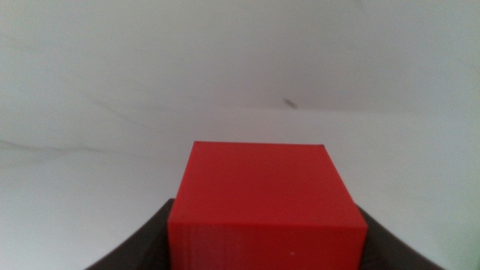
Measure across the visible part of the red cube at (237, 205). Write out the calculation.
Actual span ≈ 5.7 cm
Edges: (172, 205), (355, 205)
Apparent span = 355 − 172 = 183 px
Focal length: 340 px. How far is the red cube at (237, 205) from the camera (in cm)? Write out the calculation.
Distance from the camera = focal length × actual span ÷ apparent span = 340 × 5.7 ÷ 183 = 10.6 cm
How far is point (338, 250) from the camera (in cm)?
9.7
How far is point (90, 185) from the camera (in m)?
0.20
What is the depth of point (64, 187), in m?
0.20
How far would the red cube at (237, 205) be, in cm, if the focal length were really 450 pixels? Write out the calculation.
Distance from the camera = focal length × actual span ÷ apparent span = 450 × 5.7 ÷ 183 = 14.0 cm
